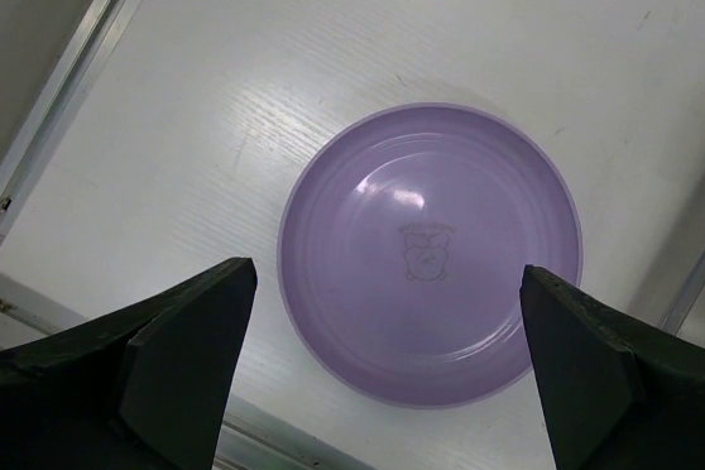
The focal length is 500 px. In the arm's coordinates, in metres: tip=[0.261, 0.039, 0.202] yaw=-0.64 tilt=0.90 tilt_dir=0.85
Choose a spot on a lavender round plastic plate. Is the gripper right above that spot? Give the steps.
Lavender round plastic plate: at (417, 219)
Going straight down, the gripper lands at: (368, 245)
Offset right in the picture ~ 0.033 m
Offset up in the picture ~ 0.018 m
Picture right, in the arm's axes = (cos(yaw), sin(yaw)) = (cos(-0.64), sin(-0.64)) = (0.802, -0.597)
Picture up, in the arm's axes = (-sin(yaw), cos(yaw)) = (0.597, 0.802)
Move = offset right * picture right + offset up * picture up = 0.033 * (0.802, -0.597) + 0.018 * (0.597, 0.802) = (0.037, -0.005) m
Target = tip + move = (0.261, 0.039) + (0.037, -0.005) = (0.298, 0.034) m
Distance to move = sqrt(0.037**2 + (-0.005)**2) = 0.037 m
Lined up (within 0.02 m)? 0.037 >= 0.02, so no
